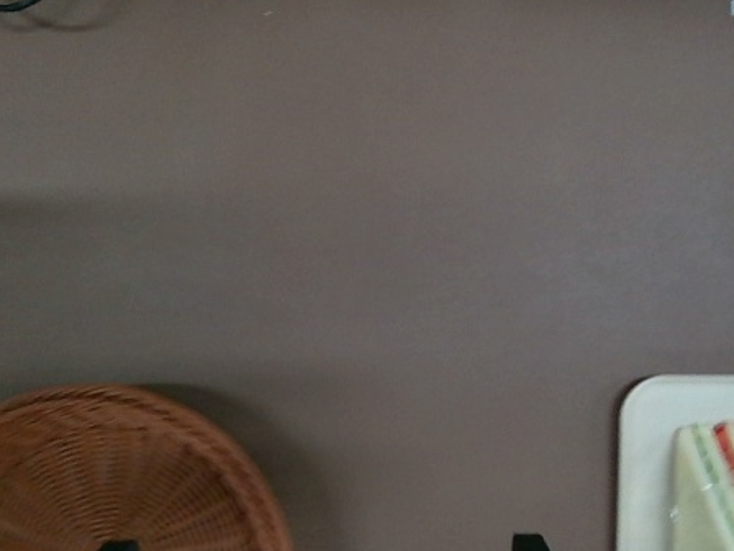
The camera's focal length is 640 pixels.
<question>Along the viewing direction, how far away is pixel (77, 184) in inches?</question>
<answer>20.9 in</answer>
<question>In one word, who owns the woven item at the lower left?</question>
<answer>Unknown</answer>
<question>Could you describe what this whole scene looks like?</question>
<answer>A plain grey-brown surface fills most of the view. A round reddish-brown wicker basket is partly visible at the lower left, and a white tray at the lower right holds a pale item with green and red stripes. Two small black tips poke in at the bottom edge, and a bit of dark cable shows in the top left corner.</answer>
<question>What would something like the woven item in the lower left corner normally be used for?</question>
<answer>It is normally used for holding or serving things such as bread or fruit.</answer>
<question>Could you estimate how far pixel (402, 135) is from the camera in inches?</question>
<answer>20.3 in</answer>
<question>From this vantage point, how far off is the round reddish-brown wicker basket at pixel (197, 502) in inches?</question>
<answer>19.5 in</answer>
<question>What's the z-distance of pixel (54, 230) from the camera in inches?</question>
<answer>20.8 in</answer>
